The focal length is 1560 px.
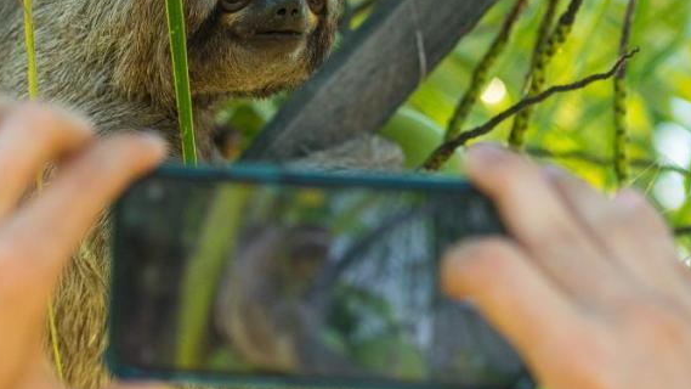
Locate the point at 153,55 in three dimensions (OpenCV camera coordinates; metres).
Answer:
(-0.39, -0.28, 3.13)

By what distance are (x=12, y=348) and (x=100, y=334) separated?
1.92 meters

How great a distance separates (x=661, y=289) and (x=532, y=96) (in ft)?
4.10

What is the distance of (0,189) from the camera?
992 millimetres

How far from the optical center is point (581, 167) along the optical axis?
3.35m

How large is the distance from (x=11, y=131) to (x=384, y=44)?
181 centimetres

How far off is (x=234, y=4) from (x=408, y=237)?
207 centimetres

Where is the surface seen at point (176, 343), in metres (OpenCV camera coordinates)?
(-0.12, 0.10, 1.09)

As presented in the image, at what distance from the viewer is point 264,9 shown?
10.0 feet

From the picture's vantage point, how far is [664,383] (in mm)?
989

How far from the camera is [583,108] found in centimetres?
395

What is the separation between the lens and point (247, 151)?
3.11 m

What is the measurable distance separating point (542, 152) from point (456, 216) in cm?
184

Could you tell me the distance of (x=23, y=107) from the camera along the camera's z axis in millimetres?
1036

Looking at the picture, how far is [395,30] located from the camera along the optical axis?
2769 mm

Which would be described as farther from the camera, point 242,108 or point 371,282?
point 242,108

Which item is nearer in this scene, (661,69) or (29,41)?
(29,41)

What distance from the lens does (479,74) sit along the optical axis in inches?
99.9

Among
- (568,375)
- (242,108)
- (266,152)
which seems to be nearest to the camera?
(568,375)

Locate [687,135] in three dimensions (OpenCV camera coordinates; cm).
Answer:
(84, -15, 383)

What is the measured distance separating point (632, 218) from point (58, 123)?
1.29 feet

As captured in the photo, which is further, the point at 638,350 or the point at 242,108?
the point at 242,108

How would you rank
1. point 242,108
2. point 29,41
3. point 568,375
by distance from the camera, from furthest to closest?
point 242,108, point 29,41, point 568,375
